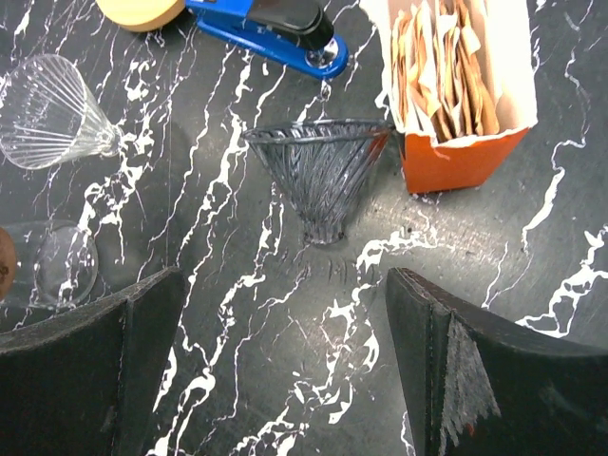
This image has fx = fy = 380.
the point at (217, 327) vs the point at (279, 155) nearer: The point at (279, 155)
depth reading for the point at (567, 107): 263 mm
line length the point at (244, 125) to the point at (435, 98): 204 mm
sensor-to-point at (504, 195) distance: 271 mm
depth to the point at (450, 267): 278 mm
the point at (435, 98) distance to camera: 170 mm
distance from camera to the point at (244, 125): 336 mm
